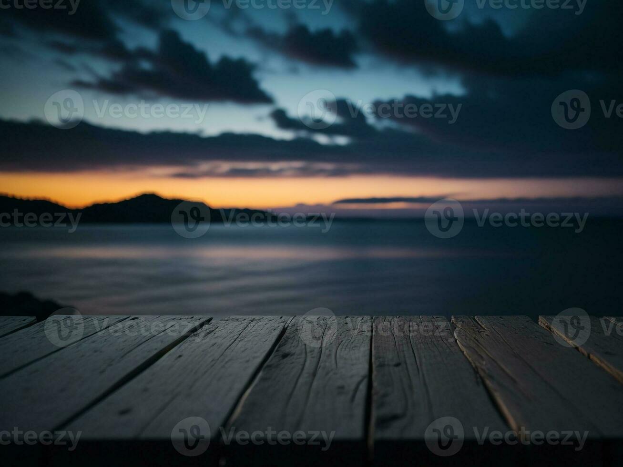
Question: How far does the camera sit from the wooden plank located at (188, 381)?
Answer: 22.7 in

